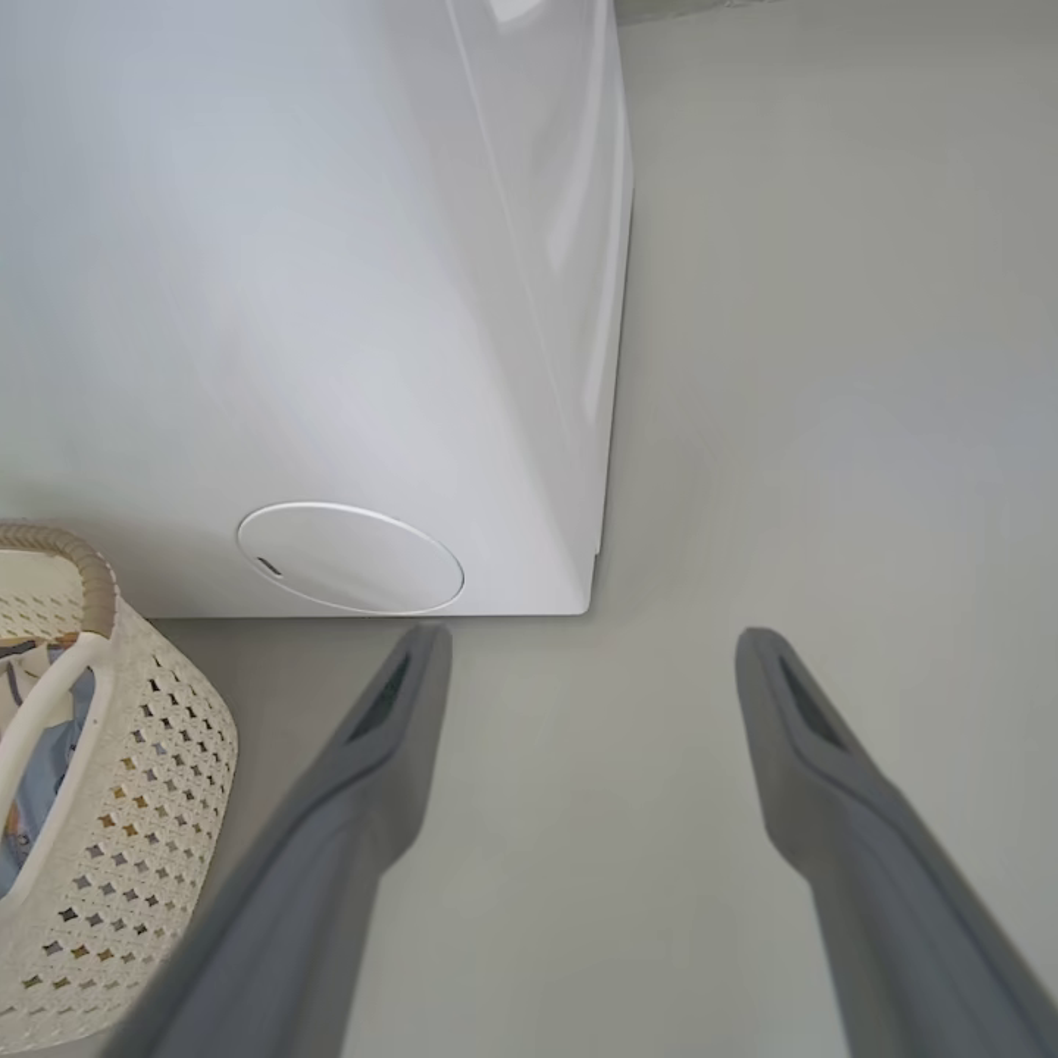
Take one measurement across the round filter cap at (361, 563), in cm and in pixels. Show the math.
Actual span ≈ 10.6 cm
Opposite edges: (237, 532), (461, 588)
Span in the image = √((461 - 237)² + (588 - 532)²) = 231 px
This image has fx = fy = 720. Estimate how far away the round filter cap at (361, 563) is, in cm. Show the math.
Distance = focal length × actual span / span in the image = 720 × 10.6 / 231 = 33.0 cm
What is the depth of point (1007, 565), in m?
0.363
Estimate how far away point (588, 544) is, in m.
0.356
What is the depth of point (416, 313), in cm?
21.1
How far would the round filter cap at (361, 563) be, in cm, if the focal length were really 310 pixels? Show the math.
Distance = focal length × actual span / span in the image = 310 × 10.6 / 231 = 14.2 cm
